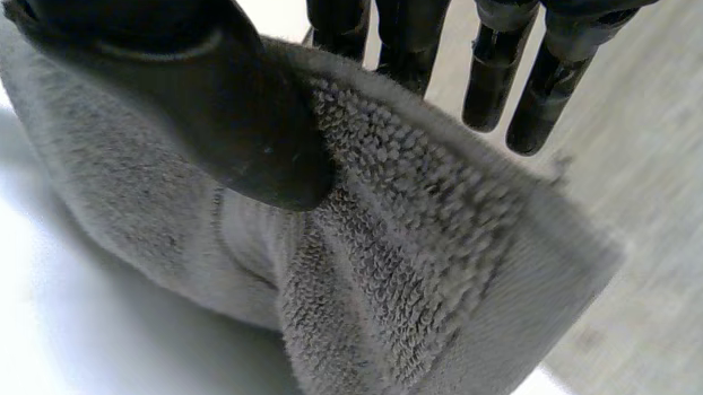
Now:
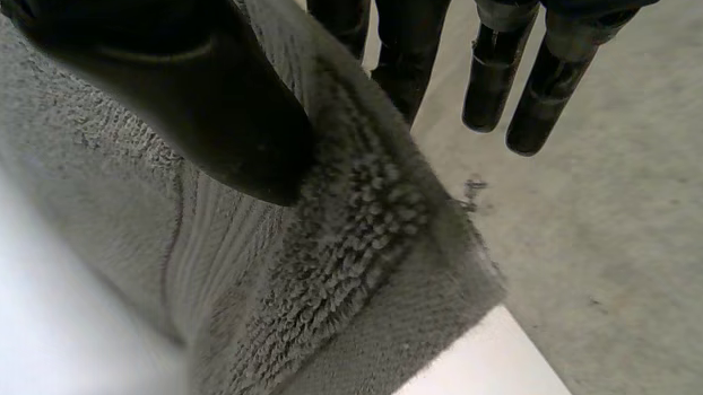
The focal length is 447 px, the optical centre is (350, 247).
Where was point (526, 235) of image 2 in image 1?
[650, 366]
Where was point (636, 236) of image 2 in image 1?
out of view
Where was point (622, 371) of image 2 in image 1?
out of view
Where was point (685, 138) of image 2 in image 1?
out of view
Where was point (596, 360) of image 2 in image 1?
out of view
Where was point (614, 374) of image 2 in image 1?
out of view
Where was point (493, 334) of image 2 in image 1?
out of view
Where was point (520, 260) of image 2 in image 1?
out of view
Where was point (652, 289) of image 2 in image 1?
out of view
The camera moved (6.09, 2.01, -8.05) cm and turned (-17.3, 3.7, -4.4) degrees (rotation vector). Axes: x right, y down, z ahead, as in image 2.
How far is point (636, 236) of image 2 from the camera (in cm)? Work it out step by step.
Same point in image 1: out of view, so can't triangulate
Estimated depth ~ 58.3 cm
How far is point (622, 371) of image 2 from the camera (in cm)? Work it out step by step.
Same point in image 1: out of view, so can't triangulate
Estimated depth ~ 61.2 cm
